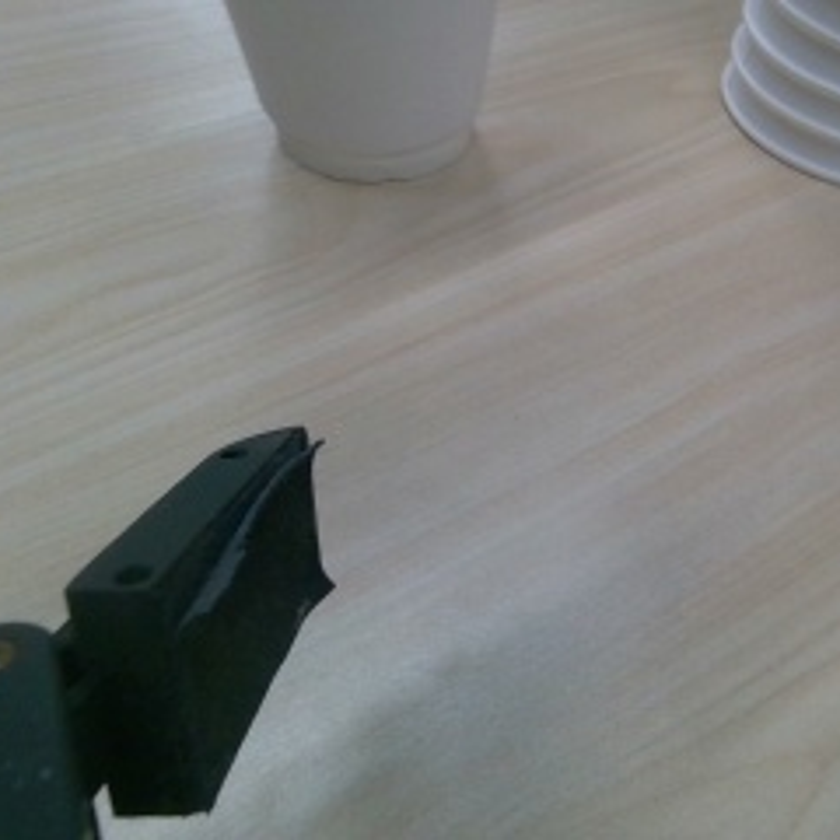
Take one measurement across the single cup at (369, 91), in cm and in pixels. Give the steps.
Physical size ~ 6.0 cm
Edge pixels: (257, 91), (481, 91)
Size in pixels = 481 - 257 = 224 px
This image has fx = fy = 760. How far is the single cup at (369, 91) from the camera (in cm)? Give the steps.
Depth = focal length * physical size / size in pixels = 760 * 6.0 / 224 = 20.4 cm
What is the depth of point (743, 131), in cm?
24.8
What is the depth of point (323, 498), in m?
0.159
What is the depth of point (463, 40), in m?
0.192
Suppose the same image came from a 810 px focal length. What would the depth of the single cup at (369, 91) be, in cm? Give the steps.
Depth = focal length * physical size / size in pixels = 810 * 6.0 / 224 = 21.7 cm
